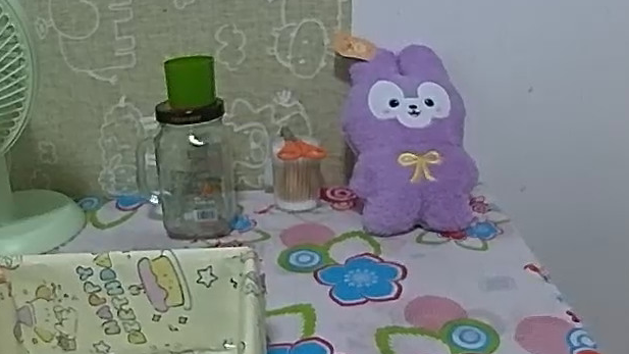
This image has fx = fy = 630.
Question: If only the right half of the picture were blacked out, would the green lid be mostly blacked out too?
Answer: no

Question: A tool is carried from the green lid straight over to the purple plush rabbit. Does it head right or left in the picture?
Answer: right

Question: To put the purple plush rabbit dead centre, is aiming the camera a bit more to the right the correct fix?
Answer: yes

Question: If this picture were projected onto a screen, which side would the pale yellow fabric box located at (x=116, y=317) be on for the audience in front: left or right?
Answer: left

